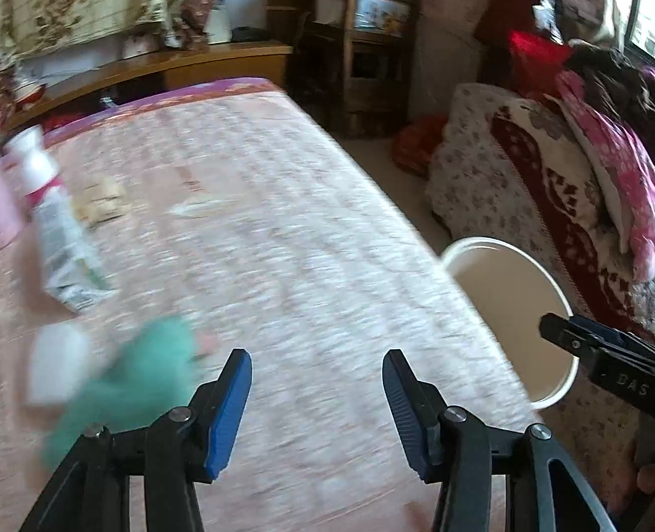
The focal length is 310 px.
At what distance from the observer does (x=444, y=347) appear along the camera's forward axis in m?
0.208

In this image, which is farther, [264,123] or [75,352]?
[264,123]

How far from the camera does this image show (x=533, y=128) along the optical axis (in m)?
0.529

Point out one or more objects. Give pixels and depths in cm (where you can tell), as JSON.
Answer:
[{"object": "white bottle", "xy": [35, 162]}, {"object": "green-and-white wrapper", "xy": [62, 246], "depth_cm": 15.6}, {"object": "pink tablecloth", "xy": [291, 236], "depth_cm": 25.8}, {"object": "small beige wrapper", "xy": [102, 199], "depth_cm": 22.1}, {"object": "wooden shelf", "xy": [365, 37], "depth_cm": 102.4}, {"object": "white scrap", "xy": [52, 370]}]

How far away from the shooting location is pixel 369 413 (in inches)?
6.72

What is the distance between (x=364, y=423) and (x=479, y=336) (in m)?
0.118

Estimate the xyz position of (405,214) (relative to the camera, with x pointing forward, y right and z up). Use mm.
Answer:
(1005, 264, 177)

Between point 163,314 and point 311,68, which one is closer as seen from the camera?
point 163,314

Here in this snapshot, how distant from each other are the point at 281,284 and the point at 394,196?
92.4 cm

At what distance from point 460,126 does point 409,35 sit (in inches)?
28.95

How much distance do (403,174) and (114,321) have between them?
116.7 cm

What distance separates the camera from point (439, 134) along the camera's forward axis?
1091 millimetres

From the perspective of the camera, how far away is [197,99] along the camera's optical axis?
17.80 inches

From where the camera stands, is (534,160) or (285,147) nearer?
(285,147)

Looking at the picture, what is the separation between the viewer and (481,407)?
6.99 inches

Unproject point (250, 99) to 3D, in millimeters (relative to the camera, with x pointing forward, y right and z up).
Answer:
(461, -130, 292)

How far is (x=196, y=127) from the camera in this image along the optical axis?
379mm

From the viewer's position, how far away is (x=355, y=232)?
27.1cm
